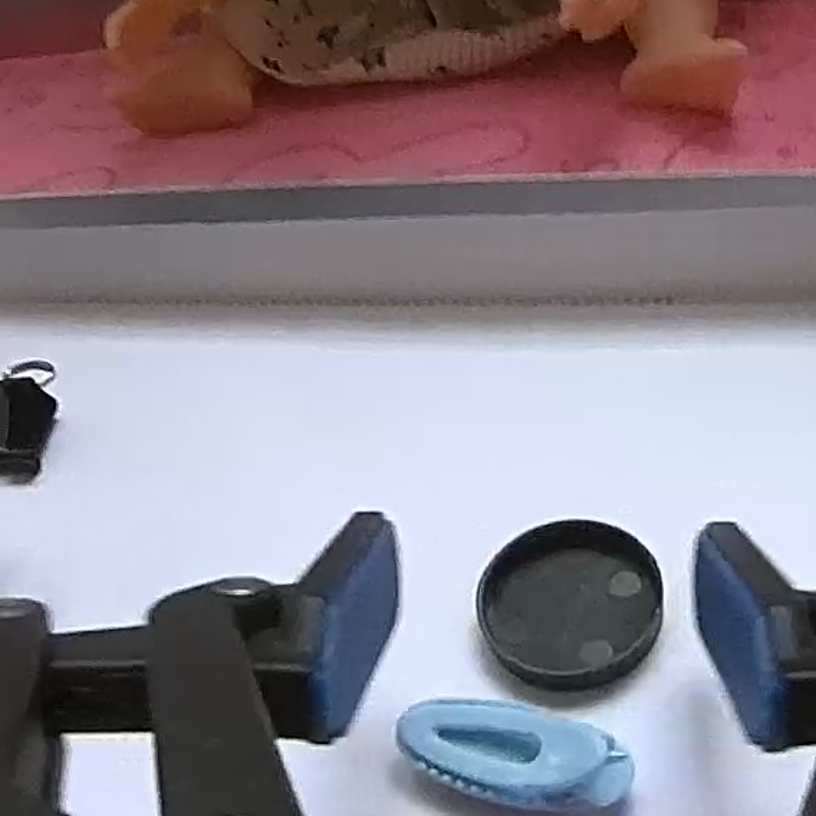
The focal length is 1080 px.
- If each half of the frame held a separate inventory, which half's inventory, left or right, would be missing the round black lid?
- left
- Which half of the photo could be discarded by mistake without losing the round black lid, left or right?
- left
